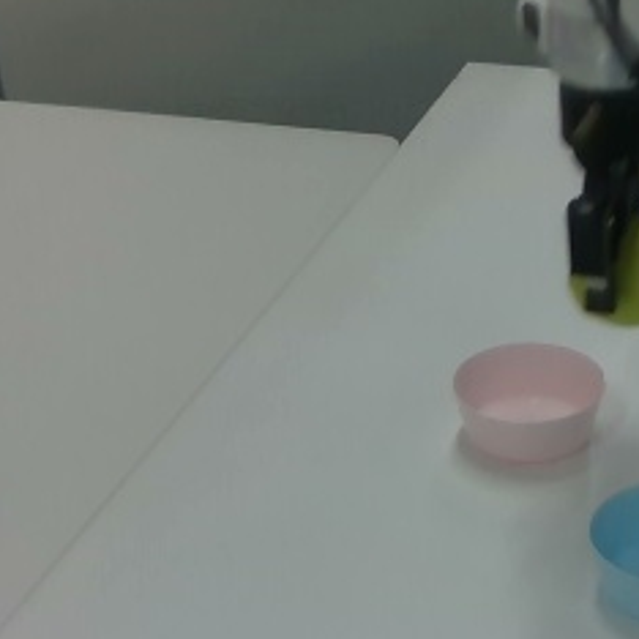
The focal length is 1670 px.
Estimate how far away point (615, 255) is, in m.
1.171
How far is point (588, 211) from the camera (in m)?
1.126
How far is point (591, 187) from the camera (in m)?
1.142
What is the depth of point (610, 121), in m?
1.112
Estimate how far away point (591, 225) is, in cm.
113.2
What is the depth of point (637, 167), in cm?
117.6
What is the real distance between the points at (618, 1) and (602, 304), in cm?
28.1
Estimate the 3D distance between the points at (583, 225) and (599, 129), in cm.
6.4
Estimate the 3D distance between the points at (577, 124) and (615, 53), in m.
0.065
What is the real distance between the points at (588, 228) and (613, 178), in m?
0.038
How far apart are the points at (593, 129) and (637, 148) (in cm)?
3.3
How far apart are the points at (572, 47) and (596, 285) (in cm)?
17.8
